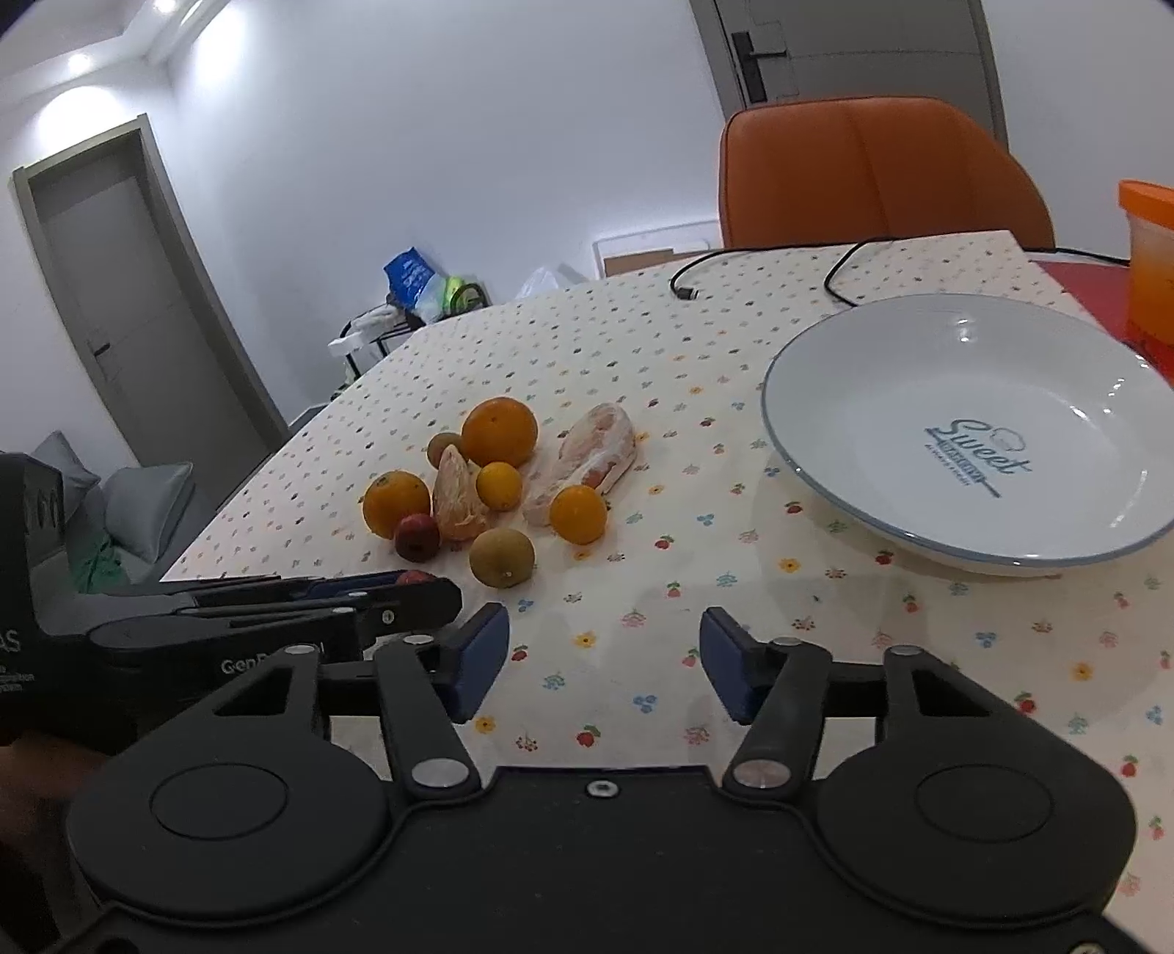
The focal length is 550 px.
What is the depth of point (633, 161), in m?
1.514
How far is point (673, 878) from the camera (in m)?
0.042
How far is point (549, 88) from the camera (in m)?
1.410
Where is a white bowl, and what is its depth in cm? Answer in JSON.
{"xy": [992, 435], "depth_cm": 20.9}
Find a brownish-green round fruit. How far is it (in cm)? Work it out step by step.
Location: (499, 555)
Edges: (469, 558), (535, 558)
Size in the image = 535 - 469 = 66 px
Real size ≈ 2.9 cm
Depth = focal length × real size / size in the image = 550 × 2.9 / 66 = 24.2 cm
